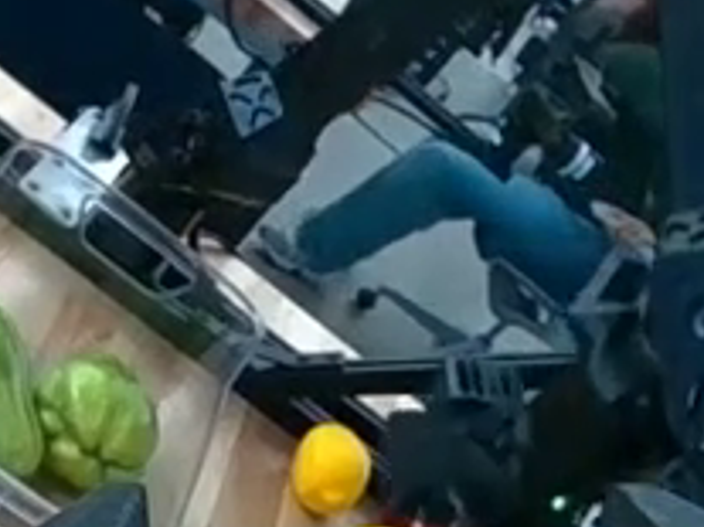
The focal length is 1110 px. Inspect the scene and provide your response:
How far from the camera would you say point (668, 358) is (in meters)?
0.516

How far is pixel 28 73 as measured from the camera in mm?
1678

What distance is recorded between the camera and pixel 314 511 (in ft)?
2.339

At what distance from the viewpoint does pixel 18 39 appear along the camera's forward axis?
1667 millimetres

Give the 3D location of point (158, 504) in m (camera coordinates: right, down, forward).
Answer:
(-0.109, 0.136, 0.607)

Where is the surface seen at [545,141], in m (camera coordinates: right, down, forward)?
(0.303, -0.189, 1.782)

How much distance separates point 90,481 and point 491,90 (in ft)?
4.968

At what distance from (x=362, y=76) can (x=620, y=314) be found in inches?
8.92

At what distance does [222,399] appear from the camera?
73.9 centimetres

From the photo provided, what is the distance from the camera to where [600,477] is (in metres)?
0.557

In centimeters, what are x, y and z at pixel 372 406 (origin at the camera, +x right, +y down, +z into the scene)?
(1.4, 10.8, 82.4)

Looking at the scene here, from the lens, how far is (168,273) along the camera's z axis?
29.75 inches

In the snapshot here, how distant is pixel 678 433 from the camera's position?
516 mm

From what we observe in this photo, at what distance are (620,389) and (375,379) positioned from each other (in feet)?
0.835

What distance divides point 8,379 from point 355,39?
11.50 inches

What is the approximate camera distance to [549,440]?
1.831ft
